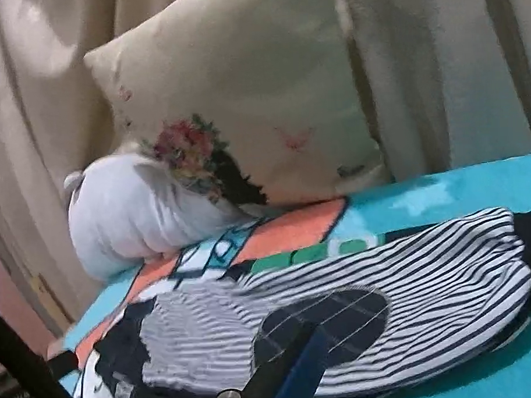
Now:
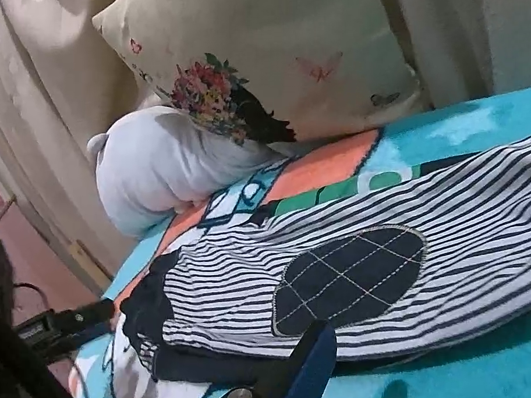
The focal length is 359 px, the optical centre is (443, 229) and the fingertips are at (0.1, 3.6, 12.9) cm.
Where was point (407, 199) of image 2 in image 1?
[373, 264]
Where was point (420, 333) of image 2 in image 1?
[388, 373]
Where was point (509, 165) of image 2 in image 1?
[462, 235]
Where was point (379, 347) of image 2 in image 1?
[354, 386]
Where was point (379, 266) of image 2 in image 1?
[349, 321]
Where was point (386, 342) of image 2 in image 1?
[360, 381]
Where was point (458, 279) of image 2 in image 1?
[419, 329]
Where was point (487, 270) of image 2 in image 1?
[443, 322]
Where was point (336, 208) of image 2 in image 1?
[309, 269]
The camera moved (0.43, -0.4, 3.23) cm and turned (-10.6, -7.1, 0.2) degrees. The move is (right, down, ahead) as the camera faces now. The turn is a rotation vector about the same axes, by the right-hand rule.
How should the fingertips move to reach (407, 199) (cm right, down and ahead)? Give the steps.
Match in image 1: (373, 264)
Lens distortion: small
With the camera's turn undone = (373, 264) rotated by (10.6, 7.1, -0.2) degrees = (418, 197)
Parallax in x = 418 - 407 = 11 px
Pixels from centre = 418 - 443 = -25 px
Depth = (focal length · move right - pixels from centre · move ahead) / parallax = (359 · 0.43 - (-25) · 3.23) / 11 = (154.37 - (-80.75)) / 11 = 235.12 / 11 = 21.4 cm
Right of the camera = (x - centre x) · depth / focal length = (407 - 443) · 21.4 / 359 = -2.1 cm
Down from the camera = (y - centre y) · depth / focal length = (199 - 229) · 21.4 / 359 = -1.8 cm
From the fingertips = (right, down, depth) - fingertips = (-2.1, -1.8, 21.4) - (0.1, 3.6, 12.9) = (-2.2, -5.4, 8.5) cm
Would the fingertips close on that exact spot? no
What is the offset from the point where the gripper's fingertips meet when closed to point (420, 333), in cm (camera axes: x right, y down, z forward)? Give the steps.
Match in image 1: (388, 373)
Lens distortion: too large to triangulate
Depth by eye ≈ 14.3 cm
Right of the camera ≈ -1.0 cm
Down from the camera ≈ 4.3 cm
From the fingertips = (right, down, depth) - fingertips = (-1.0, 4.3, 14.3) - (0.1, 3.6, 12.9) = (-1.1, 0.7, 1.4) cm
Would the fingertips close on that exact spot? maybe
